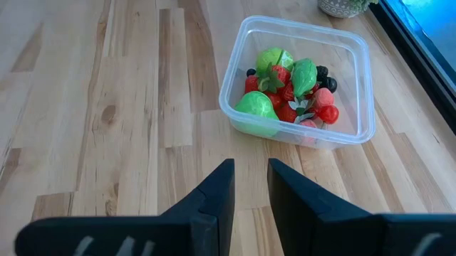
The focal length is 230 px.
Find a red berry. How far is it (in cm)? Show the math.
Pixel: (328, 112)
Opposite edges: (322, 107), (336, 120)
Size in pixels = sqrt((336 - 322)^2 + (120 - 107)^2) = 19 px
Actual size ≈ 2.5 cm
Distance from the camera = focal length * actual size / size in pixels = 230 * 2.5 / 19 = 30.3 cm
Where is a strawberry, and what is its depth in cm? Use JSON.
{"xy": [252, 79], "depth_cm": 31.9}
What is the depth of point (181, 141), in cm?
29.0
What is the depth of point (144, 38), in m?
0.368
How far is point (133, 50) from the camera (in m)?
0.354
